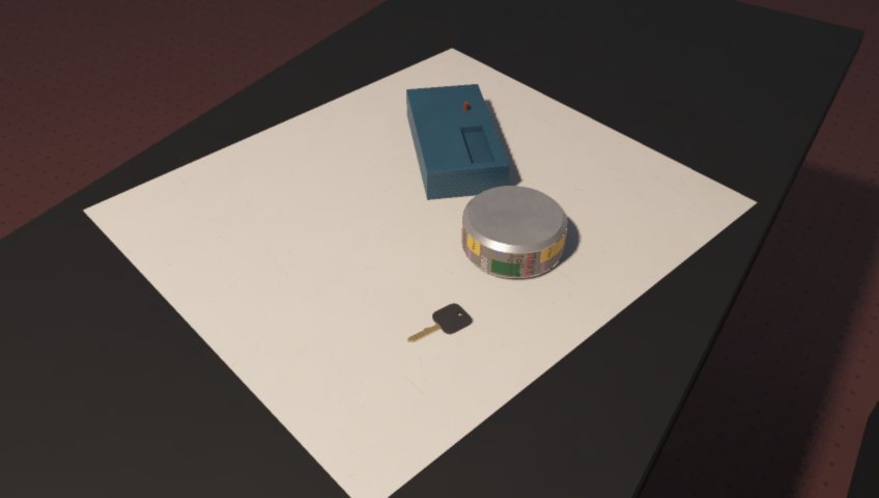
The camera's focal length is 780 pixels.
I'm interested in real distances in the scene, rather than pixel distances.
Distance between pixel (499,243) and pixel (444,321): 0.075m
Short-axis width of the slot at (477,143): 0.022m
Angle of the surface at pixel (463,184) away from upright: 0 degrees
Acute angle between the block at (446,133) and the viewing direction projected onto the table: 9 degrees
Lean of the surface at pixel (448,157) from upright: 90 degrees
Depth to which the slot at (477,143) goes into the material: 0.006m
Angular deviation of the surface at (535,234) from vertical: 90 degrees
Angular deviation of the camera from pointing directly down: 48 degrees
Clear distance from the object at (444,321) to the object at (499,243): 0.042m
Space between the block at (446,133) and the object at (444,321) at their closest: 0.134m
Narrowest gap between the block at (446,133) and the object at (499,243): 0.031m
